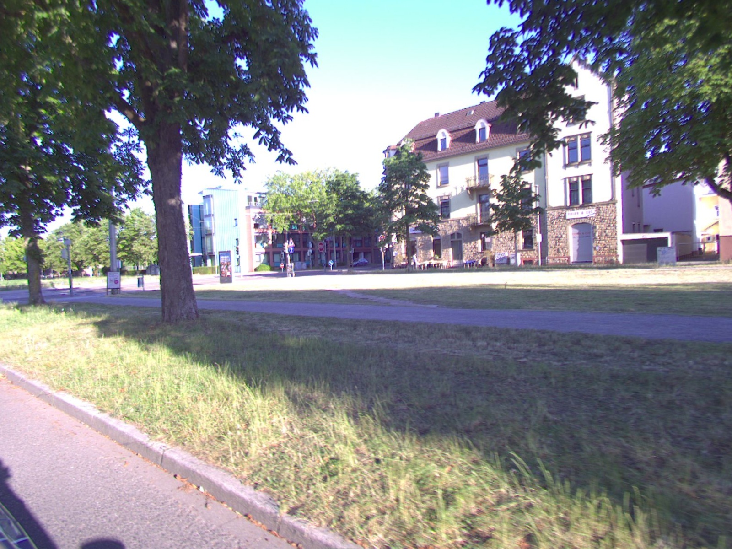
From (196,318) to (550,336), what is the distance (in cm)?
693

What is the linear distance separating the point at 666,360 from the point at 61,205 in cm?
2204

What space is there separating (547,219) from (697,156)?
21.3 meters

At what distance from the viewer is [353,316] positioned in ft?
31.3

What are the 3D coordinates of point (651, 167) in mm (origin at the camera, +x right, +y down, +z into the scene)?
(13385, -4881, 22088)

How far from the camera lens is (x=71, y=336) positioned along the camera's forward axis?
9.09 metres

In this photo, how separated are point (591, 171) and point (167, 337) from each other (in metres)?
39.6

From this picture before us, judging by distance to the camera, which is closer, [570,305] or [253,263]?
[570,305]

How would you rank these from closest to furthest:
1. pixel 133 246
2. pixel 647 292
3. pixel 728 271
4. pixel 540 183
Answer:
pixel 647 292 < pixel 728 271 < pixel 540 183 < pixel 133 246

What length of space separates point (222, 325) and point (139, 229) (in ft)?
192

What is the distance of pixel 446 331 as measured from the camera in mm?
7238

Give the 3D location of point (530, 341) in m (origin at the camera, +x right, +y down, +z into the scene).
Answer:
(2.17, 0.87, 6.15)

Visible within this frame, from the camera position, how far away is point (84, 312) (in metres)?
15.0

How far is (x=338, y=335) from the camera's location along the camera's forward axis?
7714 mm

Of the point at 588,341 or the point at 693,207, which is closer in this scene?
the point at 588,341

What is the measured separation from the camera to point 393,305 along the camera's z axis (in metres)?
11.3

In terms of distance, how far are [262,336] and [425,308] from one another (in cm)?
428

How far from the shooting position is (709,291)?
1142 centimetres

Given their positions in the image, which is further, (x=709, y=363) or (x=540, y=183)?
(x=540, y=183)

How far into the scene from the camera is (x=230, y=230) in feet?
247

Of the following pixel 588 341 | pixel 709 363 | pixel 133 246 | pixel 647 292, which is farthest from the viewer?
pixel 133 246

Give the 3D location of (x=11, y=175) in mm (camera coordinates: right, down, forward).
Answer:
(-11699, -3176, 14504)

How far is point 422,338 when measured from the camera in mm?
6982
